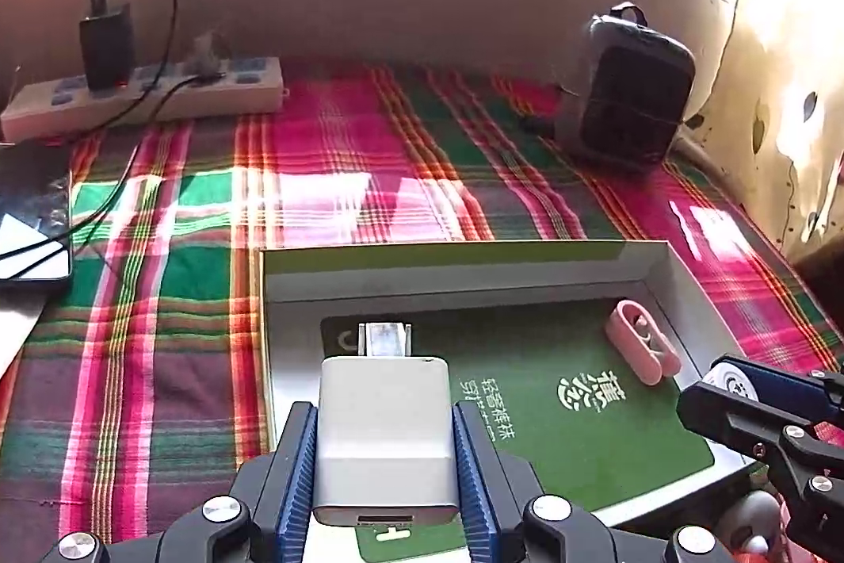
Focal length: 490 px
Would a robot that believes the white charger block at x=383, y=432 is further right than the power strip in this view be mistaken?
No.
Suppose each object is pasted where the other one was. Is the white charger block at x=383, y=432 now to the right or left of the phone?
Left.
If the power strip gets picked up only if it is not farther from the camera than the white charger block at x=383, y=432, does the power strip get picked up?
No.
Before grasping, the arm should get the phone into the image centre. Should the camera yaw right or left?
Left.
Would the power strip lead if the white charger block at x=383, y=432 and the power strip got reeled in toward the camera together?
No.
